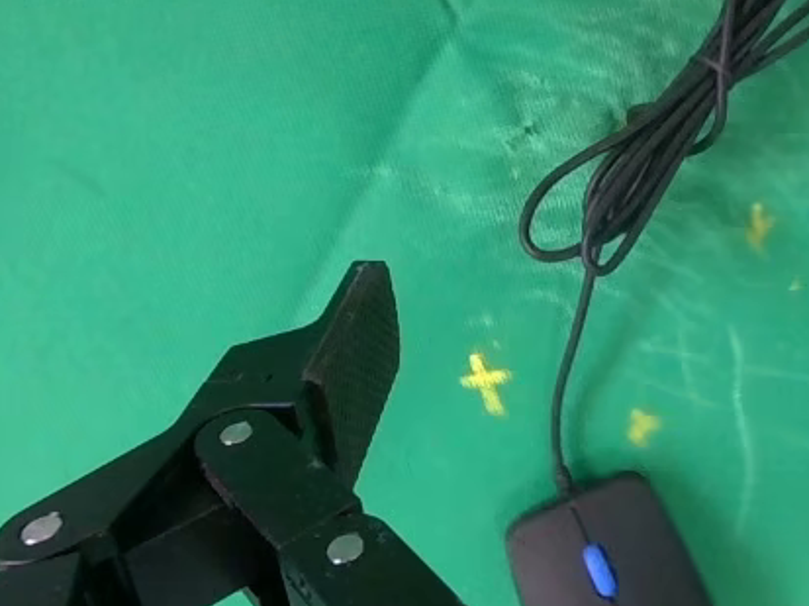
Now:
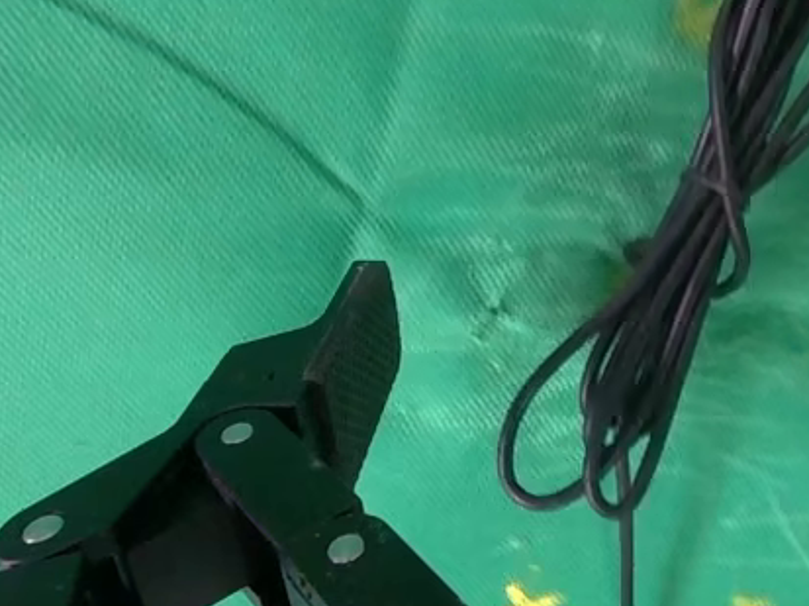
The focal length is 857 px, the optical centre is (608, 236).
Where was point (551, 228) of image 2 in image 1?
[581, 81]
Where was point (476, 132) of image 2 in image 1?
out of view
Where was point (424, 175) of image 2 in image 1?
[505, 15]
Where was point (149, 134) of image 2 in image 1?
out of view
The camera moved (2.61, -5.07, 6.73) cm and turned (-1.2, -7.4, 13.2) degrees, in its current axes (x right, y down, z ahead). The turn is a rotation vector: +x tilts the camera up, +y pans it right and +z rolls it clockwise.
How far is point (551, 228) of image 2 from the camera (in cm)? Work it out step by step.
In image 1: (581, 81)
Lens distortion: small
Without the rotation = (581, 81) rotated by (1.2, 7.4, -13.2) degrees = (654, 60)
Shift in y = 60 - 228 = -168 px
Pixels from centre = 60 - 236 = -176 px
Depth = (focal length * move down - pixels from centre * move ahead) / shift = (857 * (-5.07) - (-176) * 6.73) / (-168) = (-4344.99 - (-1184.48)) / (-168) = -3160.51 / (-168) = 18.8 cm
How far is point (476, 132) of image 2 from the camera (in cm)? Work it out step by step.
In image 1: out of view, so can't triangulate
Depth by eye ~ 17.8 cm
